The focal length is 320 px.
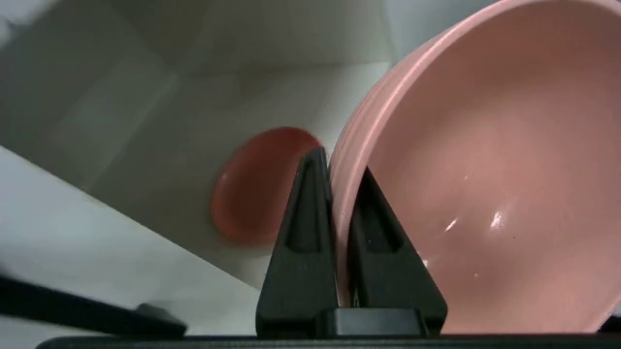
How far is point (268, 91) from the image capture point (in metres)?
0.559

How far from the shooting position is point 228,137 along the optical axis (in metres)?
0.524

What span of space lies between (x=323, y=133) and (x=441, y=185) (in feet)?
1.017

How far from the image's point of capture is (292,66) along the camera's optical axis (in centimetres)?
53.0

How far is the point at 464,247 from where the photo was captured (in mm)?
168

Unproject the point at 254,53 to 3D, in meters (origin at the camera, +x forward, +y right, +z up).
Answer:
(0.534, -0.094, 0.214)

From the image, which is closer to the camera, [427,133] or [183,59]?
[427,133]

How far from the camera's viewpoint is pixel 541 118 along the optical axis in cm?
15.1

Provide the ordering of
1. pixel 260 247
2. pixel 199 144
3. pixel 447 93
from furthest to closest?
1. pixel 199 144
2. pixel 260 247
3. pixel 447 93

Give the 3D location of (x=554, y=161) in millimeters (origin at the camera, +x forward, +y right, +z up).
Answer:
(157, 121, 10)

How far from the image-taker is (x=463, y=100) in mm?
144

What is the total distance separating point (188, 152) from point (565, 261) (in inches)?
20.03

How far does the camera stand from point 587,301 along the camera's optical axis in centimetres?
14.8

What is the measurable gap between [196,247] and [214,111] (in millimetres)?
263

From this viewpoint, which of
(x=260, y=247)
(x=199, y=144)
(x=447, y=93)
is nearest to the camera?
(x=447, y=93)

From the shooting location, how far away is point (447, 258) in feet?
0.547

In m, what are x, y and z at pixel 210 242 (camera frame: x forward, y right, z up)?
(0.422, -0.133, -0.082)

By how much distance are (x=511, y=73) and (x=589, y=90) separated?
3.5 centimetres

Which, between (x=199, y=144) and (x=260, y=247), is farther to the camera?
(x=199, y=144)

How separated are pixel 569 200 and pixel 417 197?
2.96 inches

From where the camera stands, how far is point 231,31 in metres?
0.513

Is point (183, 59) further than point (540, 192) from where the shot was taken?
Yes

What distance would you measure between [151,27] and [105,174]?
0.903 feet
